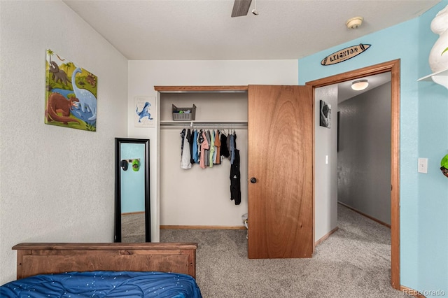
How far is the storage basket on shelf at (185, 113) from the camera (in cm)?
289.6
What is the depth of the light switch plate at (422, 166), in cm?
166.3
